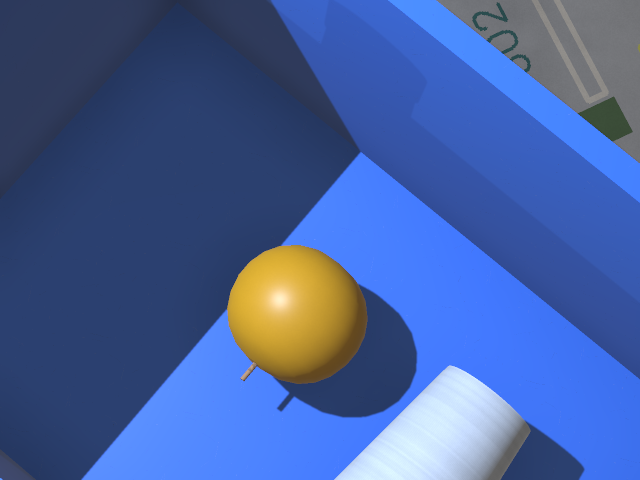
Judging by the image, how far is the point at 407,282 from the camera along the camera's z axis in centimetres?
83.5

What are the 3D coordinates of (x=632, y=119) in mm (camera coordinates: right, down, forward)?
(167, -64, 863)

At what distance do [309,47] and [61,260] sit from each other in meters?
0.18

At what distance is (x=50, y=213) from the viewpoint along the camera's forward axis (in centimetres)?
83.1

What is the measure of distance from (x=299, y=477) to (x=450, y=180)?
16.9 centimetres

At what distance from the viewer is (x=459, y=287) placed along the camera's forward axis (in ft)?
2.74

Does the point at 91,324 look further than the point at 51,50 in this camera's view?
Yes

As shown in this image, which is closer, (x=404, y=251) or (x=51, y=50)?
(x=51, y=50)

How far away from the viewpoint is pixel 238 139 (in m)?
0.84

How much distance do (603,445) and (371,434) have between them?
11.9 cm

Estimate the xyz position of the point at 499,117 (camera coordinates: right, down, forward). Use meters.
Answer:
(0.073, -0.050, 0.657)

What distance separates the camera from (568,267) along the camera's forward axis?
760 mm

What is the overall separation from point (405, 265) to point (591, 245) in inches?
5.84

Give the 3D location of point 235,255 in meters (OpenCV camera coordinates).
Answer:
(-0.043, 0.008, 0.832)

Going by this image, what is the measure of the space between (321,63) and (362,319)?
12.4 centimetres

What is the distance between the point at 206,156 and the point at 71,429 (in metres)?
0.16

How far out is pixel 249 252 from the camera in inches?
32.80

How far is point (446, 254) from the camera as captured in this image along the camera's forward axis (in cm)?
83.9

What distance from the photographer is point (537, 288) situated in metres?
0.83

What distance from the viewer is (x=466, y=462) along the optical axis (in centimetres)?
75.5

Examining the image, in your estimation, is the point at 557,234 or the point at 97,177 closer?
the point at 557,234
